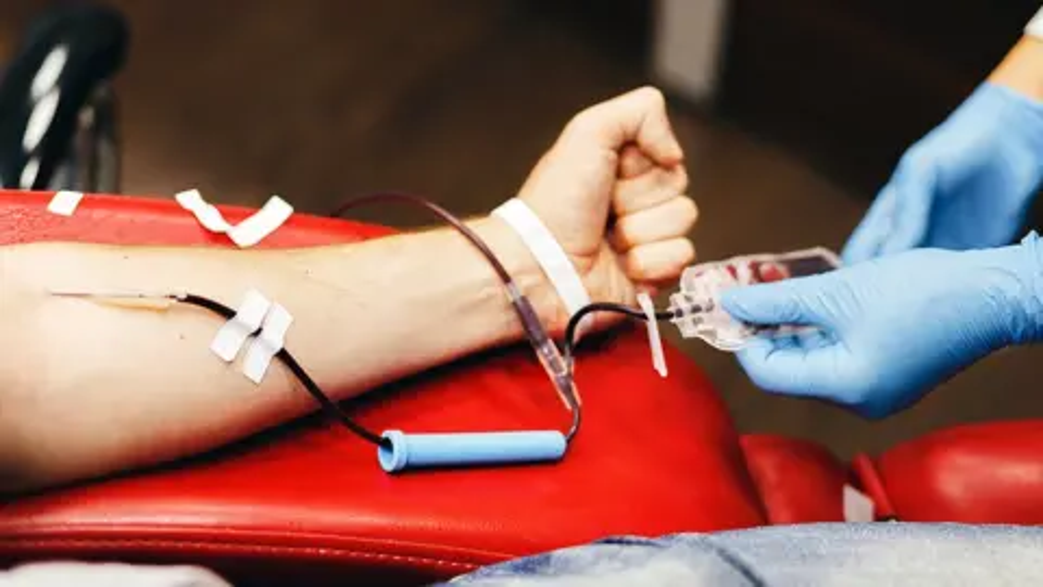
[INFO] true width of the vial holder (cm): 4.2
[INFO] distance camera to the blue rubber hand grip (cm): 86.8
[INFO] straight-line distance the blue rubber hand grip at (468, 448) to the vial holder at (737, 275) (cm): 18.9
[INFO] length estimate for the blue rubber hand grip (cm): 8.8
